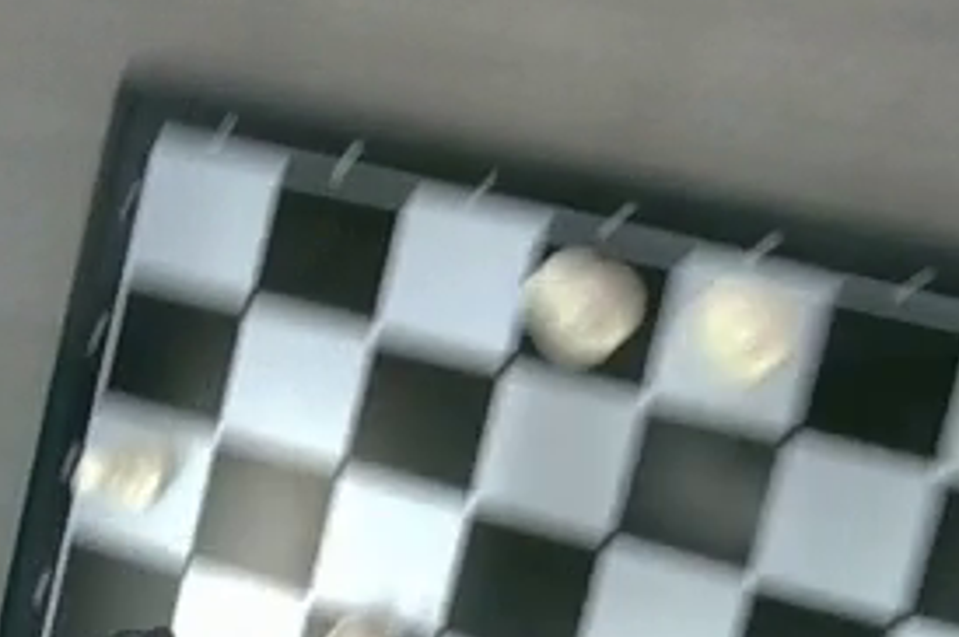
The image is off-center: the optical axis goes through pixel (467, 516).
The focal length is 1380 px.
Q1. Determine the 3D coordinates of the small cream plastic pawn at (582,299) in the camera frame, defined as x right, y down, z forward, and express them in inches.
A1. (1.0, -1.8, 11.4)

